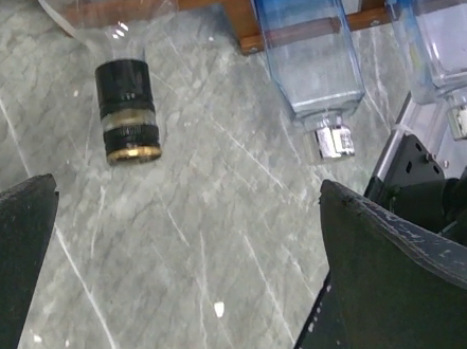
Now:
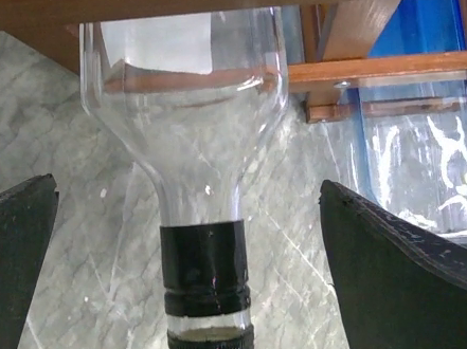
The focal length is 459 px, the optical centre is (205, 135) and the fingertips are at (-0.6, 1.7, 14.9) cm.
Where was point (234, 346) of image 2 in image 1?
[140, 128]
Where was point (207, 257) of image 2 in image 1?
[122, 77]
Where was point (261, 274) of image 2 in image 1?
[209, 162]
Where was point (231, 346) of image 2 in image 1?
[138, 128]
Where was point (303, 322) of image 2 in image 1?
[252, 202]
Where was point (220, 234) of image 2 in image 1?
[133, 67]
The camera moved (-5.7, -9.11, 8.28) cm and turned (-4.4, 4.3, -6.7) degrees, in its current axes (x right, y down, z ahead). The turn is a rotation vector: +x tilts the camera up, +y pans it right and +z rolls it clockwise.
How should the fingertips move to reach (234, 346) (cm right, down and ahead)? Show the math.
Same point in image 1: (140, 128)
Lens distortion: small
With the camera's turn undone = (140, 128) rotated by (4.4, -4.3, 6.7) degrees = (107, 83)
Disparity in y = 83 - 346 = -263 px
Pixels from centre = 83 - 135 = -52 px
Depth = (focal length × move down - pixels from centre × move ahead) / disparity = (459 × (-9.11) - (-52) × 8.28) / (-263) = (-4181.49 - (-430.56)) / (-263) = -3750.93 / (-263) = 14.3 cm
Right of the camera = (x - centre x) × depth / focal length = (234 - 205) × 14.3 / 459 = 0.9 cm
Down from the camera = (y - centre y) × depth / focal length = (346 - 135) × 14.3 / 459 = 6.6 cm
Offset = (right, down, depth) - fingertips = (0.9, 6.6, 14.3) - (-0.6, 1.7, 14.9) = (1.5, 4.9, -0.6) cm
If I closed now, would that point be between the fingertips? no
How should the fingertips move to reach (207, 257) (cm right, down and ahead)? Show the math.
Same point in image 1: (122, 77)
Lens distortion: small
With the camera's turn undone = (122, 77) rotated by (4.4, -4.3, 6.7) degrees = (94, 28)
Disparity in y = 28 - 257 = -229 px
Pixels from centre = 28 - 135 = -107 px
Depth = (focal length × move down - pixels from centre × move ahead) / disparity = (459 × (-9.11) - (-107) × 8.28) / (-229) = (-4181.49 - (-885.96)) / (-229) = -3295.53 / (-229) = 14.4 cm
Right of the camera = (x - centre x) × depth / focal length = (207 - 205) × 14.4 / 459 = 0.1 cm
Down from the camera = (y - centre y) × depth / focal length = (257 - 135) × 14.4 / 459 = 3.8 cm
Offset = (right, down, depth) - fingertips = (0.1, 3.8, 14.4) - (-0.6, 1.7, 14.9) = (0.7, 2.1, -0.5) cm
If I closed now, would that point be between the fingertips? yes
